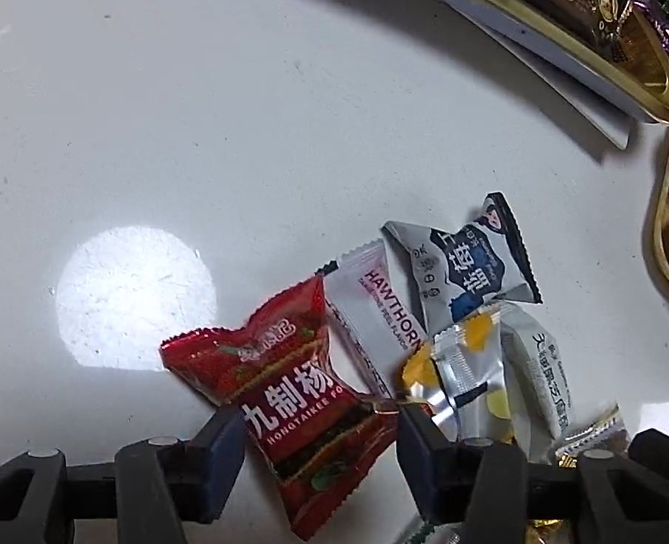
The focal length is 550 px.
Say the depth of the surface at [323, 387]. Somewhere near 7.1 in.
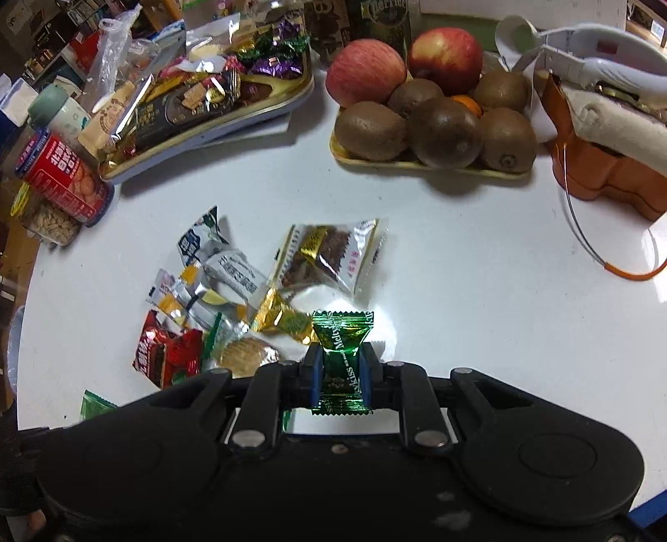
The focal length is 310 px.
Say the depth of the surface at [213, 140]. Somewhere near 11.8 in.
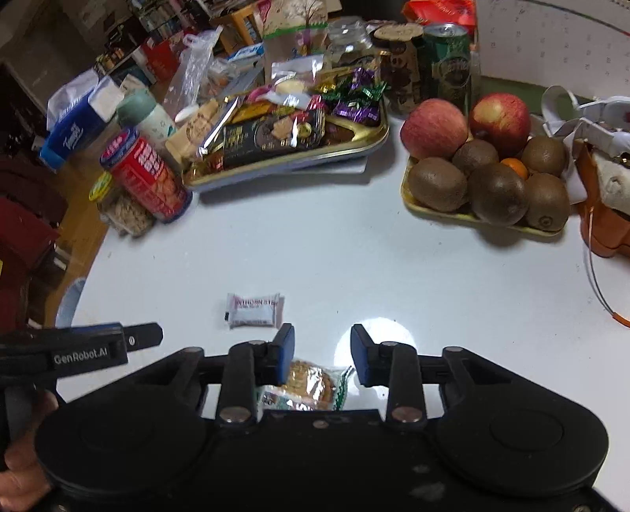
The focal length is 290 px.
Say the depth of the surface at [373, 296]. Somewhere near 10.8 in.
